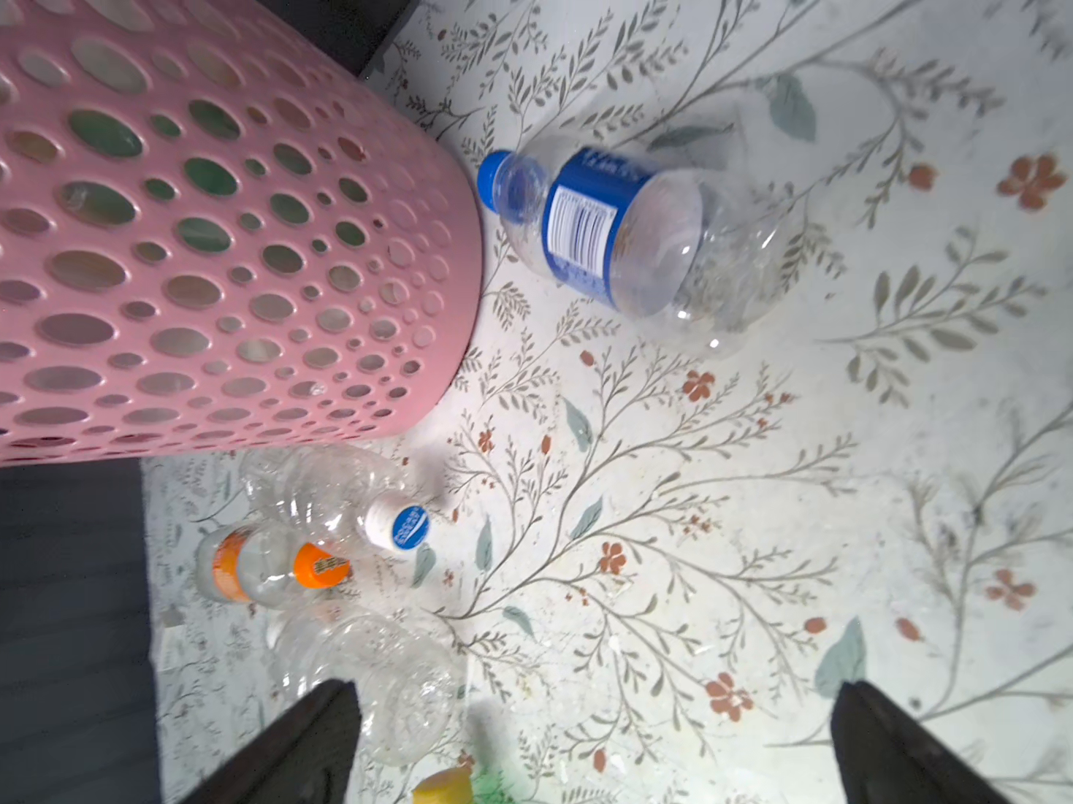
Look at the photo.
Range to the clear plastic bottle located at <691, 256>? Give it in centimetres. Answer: Approximately 16.9 centimetres.
